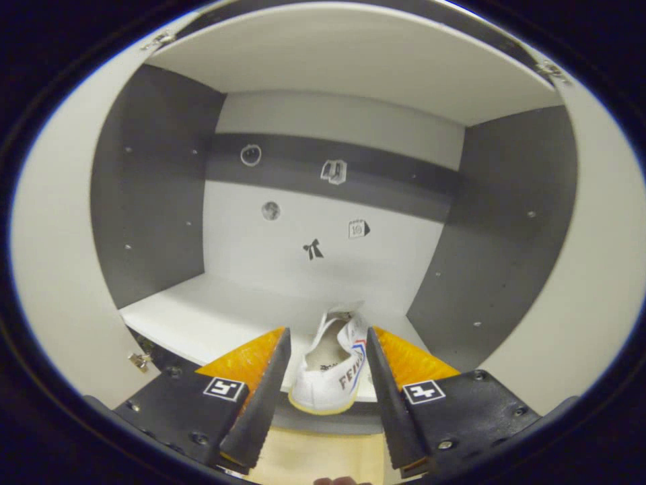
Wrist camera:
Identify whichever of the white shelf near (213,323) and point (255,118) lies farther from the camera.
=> point (255,118)
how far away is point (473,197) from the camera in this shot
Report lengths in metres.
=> around 0.278m
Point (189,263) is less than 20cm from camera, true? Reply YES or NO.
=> NO
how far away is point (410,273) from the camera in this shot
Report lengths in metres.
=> around 0.421m
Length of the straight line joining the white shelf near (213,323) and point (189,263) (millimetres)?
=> around 198mm
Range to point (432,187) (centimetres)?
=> around 35.9cm
